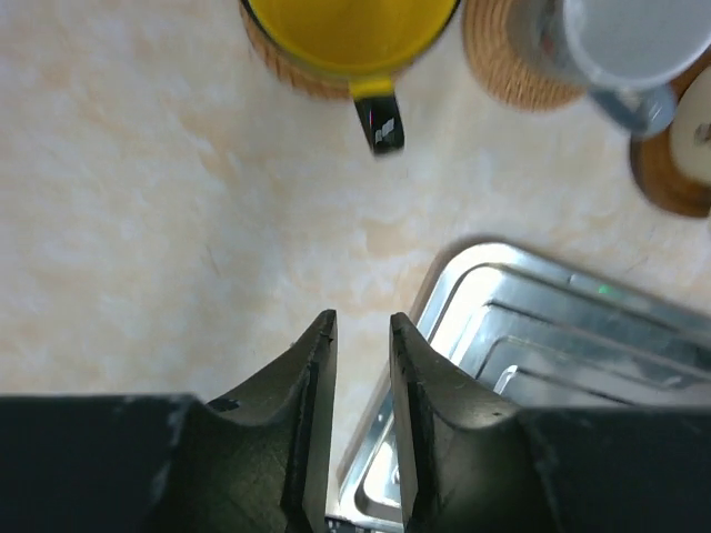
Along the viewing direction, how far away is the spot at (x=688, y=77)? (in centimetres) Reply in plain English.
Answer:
The estimated depth of the spot at (x=688, y=77) from the camera is 26.2 centimetres.
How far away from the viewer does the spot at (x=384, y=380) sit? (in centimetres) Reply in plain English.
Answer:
The spot at (x=384, y=380) appears at a camera distance of 32.6 centimetres.
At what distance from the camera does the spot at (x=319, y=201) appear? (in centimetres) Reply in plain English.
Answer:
The camera sees the spot at (x=319, y=201) at a depth of 27.6 centimetres.
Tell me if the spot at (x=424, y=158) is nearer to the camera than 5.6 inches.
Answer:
no
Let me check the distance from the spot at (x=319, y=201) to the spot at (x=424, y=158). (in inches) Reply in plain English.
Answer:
Measured point to point, the spot at (x=319, y=201) and the spot at (x=424, y=158) are 2.8 inches apart.
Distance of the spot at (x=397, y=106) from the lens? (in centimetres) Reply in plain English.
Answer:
The estimated depth of the spot at (x=397, y=106) from the camera is 18.6 centimetres.
